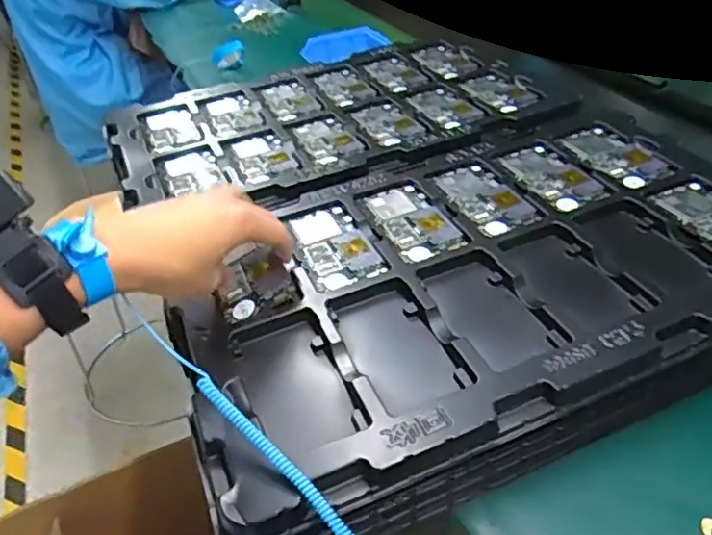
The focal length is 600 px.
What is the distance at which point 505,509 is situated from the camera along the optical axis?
42.2cm

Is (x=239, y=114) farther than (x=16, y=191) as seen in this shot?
Yes

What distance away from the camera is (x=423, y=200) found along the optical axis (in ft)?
2.015

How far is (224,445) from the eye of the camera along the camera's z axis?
40.1cm

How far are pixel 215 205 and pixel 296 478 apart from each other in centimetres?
20.2

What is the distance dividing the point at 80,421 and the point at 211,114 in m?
0.871

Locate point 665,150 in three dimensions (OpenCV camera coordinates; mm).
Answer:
(331, -125, 638)

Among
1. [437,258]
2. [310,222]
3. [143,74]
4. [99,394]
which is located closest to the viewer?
[437,258]

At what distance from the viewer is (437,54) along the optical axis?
2.998ft

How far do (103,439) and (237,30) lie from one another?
95.6 cm

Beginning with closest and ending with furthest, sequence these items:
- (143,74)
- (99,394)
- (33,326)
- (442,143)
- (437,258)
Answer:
1. (33,326)
2. (437,258)
3. (442,143)
4. (99,394)
5. (143,74)

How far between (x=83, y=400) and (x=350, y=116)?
102.6 cm

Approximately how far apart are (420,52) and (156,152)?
0.441 m

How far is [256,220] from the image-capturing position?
463 millimetres

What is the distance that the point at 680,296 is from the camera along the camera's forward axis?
0.464 metres

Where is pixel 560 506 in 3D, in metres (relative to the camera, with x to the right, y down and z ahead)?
(0.143, 0.167, 0.418)

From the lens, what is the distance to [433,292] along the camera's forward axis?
51.3 centimetres

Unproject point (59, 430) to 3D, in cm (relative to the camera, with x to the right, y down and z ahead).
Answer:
(-68.0, 37.4, 136.8)

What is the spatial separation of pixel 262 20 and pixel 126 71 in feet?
1.762

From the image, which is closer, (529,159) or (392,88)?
(529,159)

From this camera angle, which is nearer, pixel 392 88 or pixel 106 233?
pixel 106 233

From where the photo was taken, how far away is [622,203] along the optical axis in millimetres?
580

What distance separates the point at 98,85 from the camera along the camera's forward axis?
5.556ft
